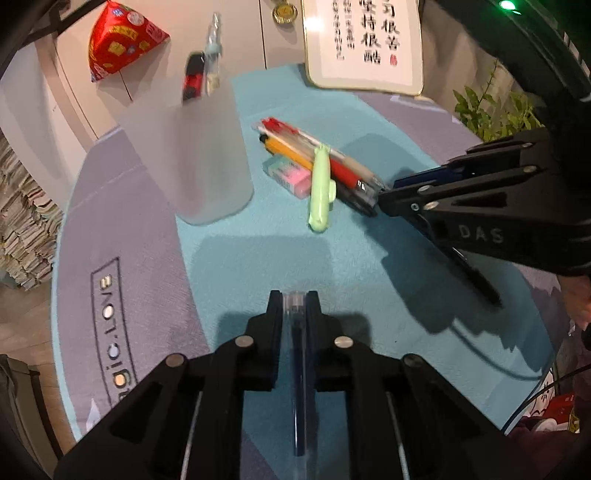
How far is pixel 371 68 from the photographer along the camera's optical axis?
0.830 feet

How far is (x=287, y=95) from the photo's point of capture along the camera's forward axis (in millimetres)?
265

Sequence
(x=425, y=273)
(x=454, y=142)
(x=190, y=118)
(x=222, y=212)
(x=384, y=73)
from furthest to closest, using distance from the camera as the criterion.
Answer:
(x=384, y=73) → (x=454, y=142) → (x=222, y=212) → (x=425, y=273) → (x=190, y=118)

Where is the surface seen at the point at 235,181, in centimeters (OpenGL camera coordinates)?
(-4.2, 4.1, -14.8)

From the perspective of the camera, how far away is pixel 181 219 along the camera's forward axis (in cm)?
16.6

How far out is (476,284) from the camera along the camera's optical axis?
13.1 centimetres

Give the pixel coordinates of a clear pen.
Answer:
[213, 48]

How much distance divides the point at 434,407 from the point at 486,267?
0.15 metres

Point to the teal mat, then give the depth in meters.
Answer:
(259,266), 0.146 meters

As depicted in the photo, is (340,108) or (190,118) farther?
(340,108)

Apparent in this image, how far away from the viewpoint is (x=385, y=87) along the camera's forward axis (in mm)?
271

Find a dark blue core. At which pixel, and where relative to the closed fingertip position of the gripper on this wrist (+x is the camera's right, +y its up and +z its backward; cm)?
(297, 355), offset (0.1, -2.6, 2.1)

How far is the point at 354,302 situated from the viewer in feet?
0.44

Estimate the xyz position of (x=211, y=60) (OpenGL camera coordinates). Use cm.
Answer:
(-5.3, 11.1, -9.8)

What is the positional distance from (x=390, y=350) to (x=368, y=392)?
0.07 metres

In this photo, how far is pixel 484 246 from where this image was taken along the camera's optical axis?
0.06 meters

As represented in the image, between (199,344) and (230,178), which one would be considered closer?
(199,344)

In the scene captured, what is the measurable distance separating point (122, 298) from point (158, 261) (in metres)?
0.04

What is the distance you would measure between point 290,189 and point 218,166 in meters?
0.06

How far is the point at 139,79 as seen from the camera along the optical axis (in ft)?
1.16
